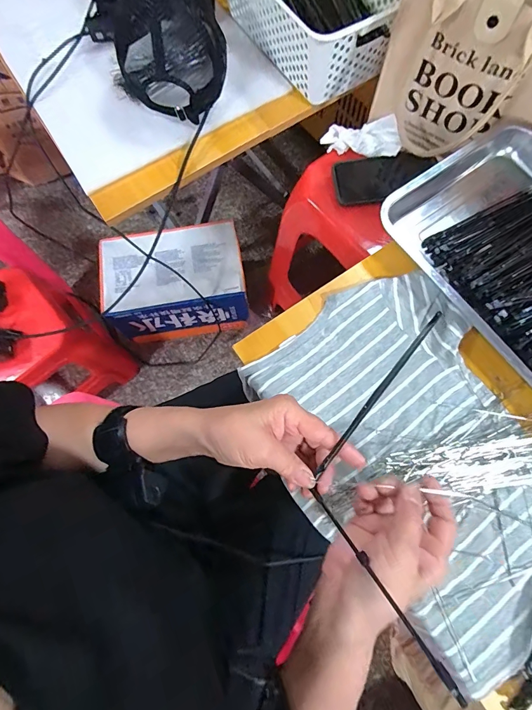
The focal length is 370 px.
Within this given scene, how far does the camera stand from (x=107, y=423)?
1.155 feet

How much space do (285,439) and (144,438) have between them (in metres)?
0.133

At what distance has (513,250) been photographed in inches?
17.57

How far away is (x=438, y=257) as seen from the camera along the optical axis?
0.456 m

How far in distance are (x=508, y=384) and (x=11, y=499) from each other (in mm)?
488

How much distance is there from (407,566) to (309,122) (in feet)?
3.812

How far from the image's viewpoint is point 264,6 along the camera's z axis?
1.773ft

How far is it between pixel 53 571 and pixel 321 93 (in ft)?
2.279

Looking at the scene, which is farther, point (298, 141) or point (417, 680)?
point (298, 141)

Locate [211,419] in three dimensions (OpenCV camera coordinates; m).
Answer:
(-0.048, 0.057, 0.323)

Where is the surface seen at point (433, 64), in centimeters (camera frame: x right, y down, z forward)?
(22.0, -38.2, 48.2)

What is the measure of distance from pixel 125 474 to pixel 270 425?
14.9 cm

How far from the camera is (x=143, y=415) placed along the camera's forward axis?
0.358m

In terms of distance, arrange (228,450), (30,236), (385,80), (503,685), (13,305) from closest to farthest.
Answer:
(228,450) → (503,685) → (385,80) → (13,305) → (30,236)

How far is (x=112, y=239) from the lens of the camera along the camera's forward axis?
34.37 inches

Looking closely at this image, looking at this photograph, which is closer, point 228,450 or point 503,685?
point 228,450

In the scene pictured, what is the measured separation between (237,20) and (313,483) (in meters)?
0.785

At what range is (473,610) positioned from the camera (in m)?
0.357

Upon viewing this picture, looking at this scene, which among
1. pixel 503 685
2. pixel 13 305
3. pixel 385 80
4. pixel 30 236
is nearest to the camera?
pixel 503 685

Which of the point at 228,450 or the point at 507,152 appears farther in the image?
the point at 507,152

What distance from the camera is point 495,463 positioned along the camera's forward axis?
1.264ft

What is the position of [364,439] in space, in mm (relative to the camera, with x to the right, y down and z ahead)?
(109, 94, 405)

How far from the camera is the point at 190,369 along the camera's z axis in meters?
1.001
